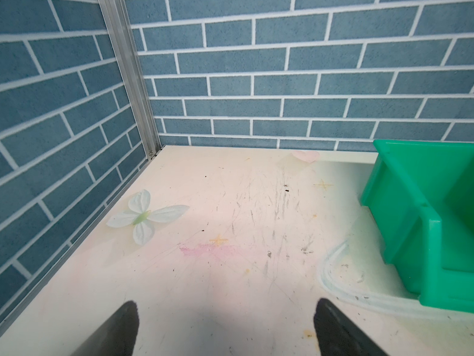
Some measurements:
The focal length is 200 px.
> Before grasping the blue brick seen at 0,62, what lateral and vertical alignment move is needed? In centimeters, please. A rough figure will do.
26cm left; 11cm up
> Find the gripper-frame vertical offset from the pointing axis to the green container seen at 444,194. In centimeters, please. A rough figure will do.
4cm down
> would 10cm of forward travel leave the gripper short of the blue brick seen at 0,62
yes
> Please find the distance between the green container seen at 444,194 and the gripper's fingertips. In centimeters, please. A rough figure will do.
36cm
